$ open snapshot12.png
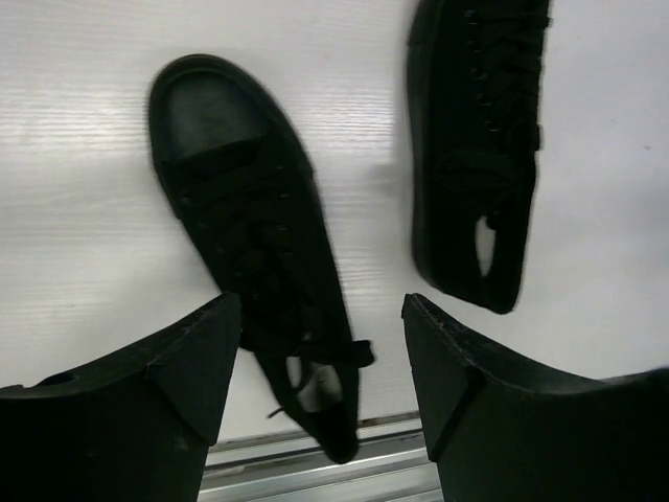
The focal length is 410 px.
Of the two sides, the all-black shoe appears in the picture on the left.
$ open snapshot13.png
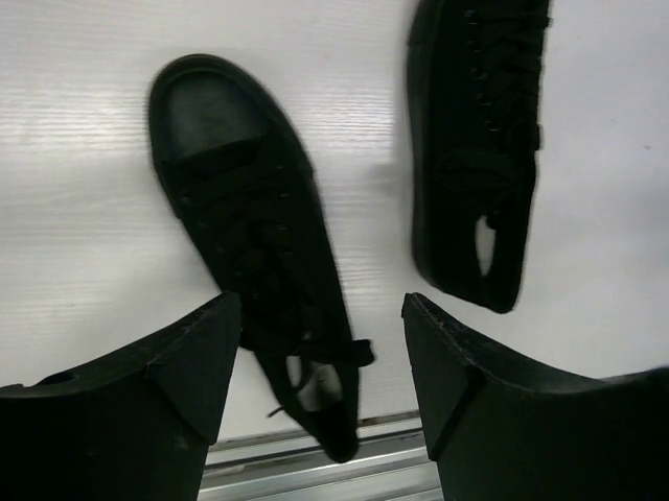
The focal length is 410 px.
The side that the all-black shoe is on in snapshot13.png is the left.
